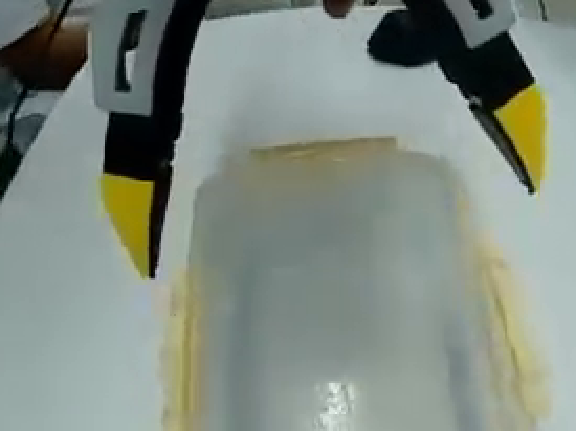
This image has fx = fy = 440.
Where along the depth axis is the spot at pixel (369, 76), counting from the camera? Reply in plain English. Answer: The spot at pixel (369, 76) sits about 0.352 meters away.
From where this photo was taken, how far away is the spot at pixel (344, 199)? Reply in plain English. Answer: It's about 0.262 meters away.
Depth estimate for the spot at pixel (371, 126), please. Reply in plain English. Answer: Approximately 0.308 meters.
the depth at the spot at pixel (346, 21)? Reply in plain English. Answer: The spot at pixel (346, 21) sits about 0.424 meters away.
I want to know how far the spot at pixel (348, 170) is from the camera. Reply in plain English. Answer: Roughly 0.278 meters.
